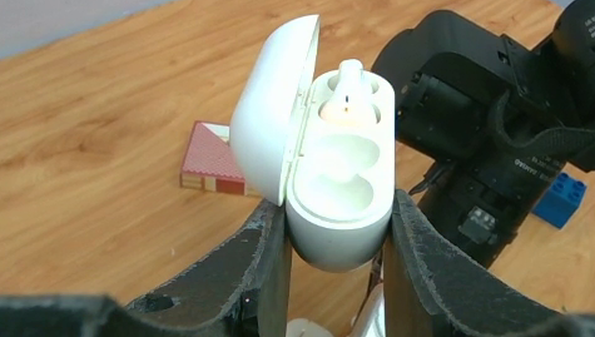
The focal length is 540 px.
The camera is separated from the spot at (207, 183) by 49.1 centimeters.
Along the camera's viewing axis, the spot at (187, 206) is 48.5 centimeters out.
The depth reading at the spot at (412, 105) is 26.2 centimeters.
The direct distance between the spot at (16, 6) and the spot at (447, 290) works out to 58.7 centimeters.
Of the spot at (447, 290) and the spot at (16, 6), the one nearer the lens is the spot at (447, 290).
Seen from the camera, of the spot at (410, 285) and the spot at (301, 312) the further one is the spot at (301, 312).
